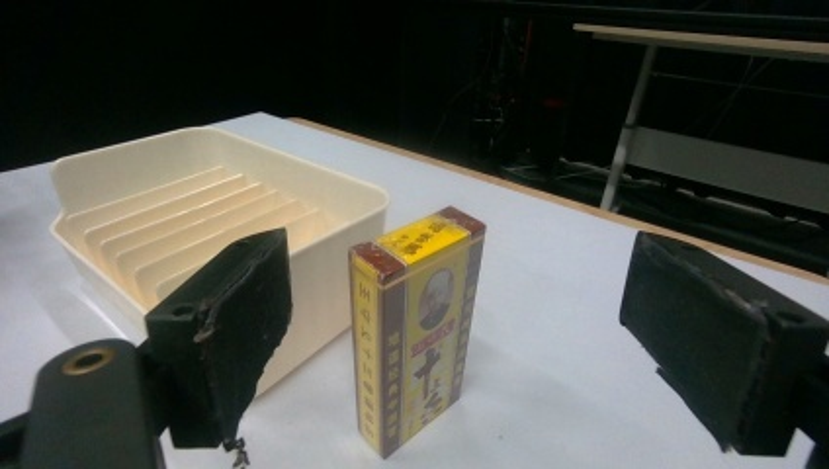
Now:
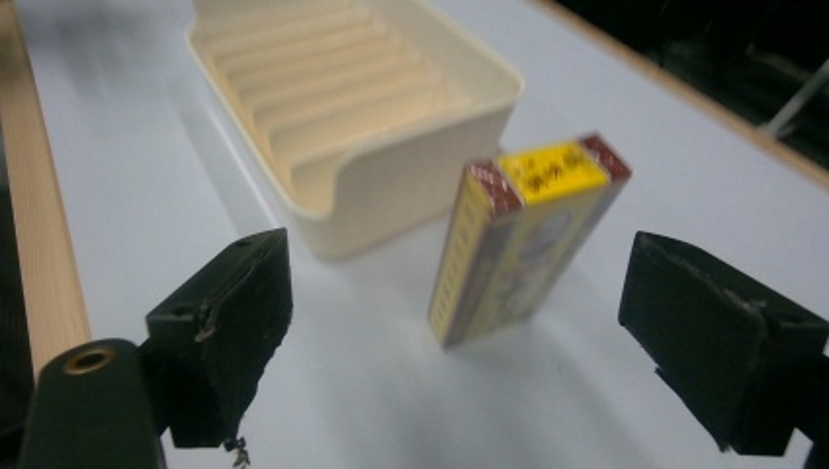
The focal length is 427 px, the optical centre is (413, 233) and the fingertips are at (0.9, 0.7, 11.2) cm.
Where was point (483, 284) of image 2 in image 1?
[398, 363]
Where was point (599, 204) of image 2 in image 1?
[471, 257]
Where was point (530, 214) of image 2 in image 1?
[413, 271]
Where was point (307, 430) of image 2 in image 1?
out of view
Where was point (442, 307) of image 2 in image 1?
[369, 407]
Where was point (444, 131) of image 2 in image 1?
[328, 243]
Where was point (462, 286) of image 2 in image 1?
[379, 370]
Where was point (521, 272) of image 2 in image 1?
[429, 342]
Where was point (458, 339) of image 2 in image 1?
[395, 441]
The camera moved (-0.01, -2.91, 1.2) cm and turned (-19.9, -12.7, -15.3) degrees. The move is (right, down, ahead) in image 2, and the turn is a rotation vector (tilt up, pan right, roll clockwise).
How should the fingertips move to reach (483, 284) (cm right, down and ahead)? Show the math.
In image 1: (398, 363)
Lens distortion: small
Corrected for the turn = (398, 363) rotated by (19.9, 12.7, 15.3) degrees = (479, 217)
Parallax in y = 217 − 284 = -67 px
Pixels from centre = 217 − 233 = -16 px
Depth = (focal length × move down − pixels from centre × move ahead) / parallax = (427 × (-2.91) − (-16) × 1.2) / (-67) = (-1242.57 − (-19.2)) / (-67) = -1223.37 / (-67) = 18.3 cm
Right of the camera = (x − centre x) × depth / focal length = (483 − 413) × 18.3 / 427 = 3.0 cm
Down from the camera = (y − centre y) × depth / focal length = (284 − 233) × 18.3 / 427 = 2.2 cm
From the fingertips = (right, down, depth) − fingertips = (3.0, 2.2, 18.3) − (0.9, 0.7, 11.2) = (2.1, 1.5, 7.1) cm
Would closing now pinch that exact spot? no
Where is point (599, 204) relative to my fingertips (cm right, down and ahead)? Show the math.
In image 1: (471, 257)
Lens distortion: small
Corrected for the turn = (471, 257) rotated by (19.9, 12.7, 15.3) degrees = (588, 133)
Parallax in y = 133 − 204 = -71 px
Pixels from centre = 133 − 233 = -100 px
Depth = (focal length × move down − pixels from centre × move ahead) / parallax = (427 × (-2.91) − (-100) × 1.2) / (-71) = (-1242.57 − (-120)) / (-71) = -1122.57 / (-71) = 15.8 cm
Right of the camera = (x − centre x) × depth / focal length = (599 − 413) × 15.8 / 427 = 6.9 cm
Down from the camera = (y − centre y) × depth / focal length = (204 − 233) × 15.8 / 427 = -1.1 cm
From the fingertips = (right, down, depth) − fingertips = (6.9, -1.1, 15.8) − (0.9, 0.7, 11.2) = (6.0, -1.8, 4.6) cm
Would closing now pinch that exact spot? no
